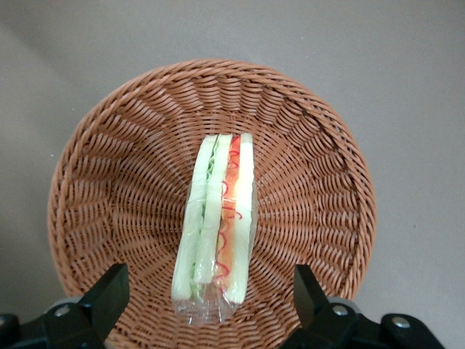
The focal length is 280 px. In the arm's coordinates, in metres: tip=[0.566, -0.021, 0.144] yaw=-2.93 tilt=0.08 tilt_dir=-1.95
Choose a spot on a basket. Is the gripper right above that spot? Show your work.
Basket: at (121, 177)
Where the gripper would land: (214, 251)
Offset right in the image ≈ -0.096 m
Offset up in the image ≈ 0.042 m
Image right, in the arm's axes = (cos(yaw), sin(yaw)) = (cos(-2.93), sin(-2.93)) = (-0.978, -0.210)
Image up, in the arm's axes = (-sin(yaw), cos(yaw)) = (0.210, -0.978)
Move = offset right * image right + offset up * image up = -0.096 * (-0.978, -0.210) + 0.042 * (0.210, -0.978) = (0.103, -0.021) m
Goal = tip + move = (0.566, -0.021) + (0.103, -0.021) = (0.669, -0.042) m
Distance to move = sqrt(0.103^2 + (-0.021)^2) = 0.105 m
Lined up (within 0.02 m)? 0.105 >= 0.02, so no
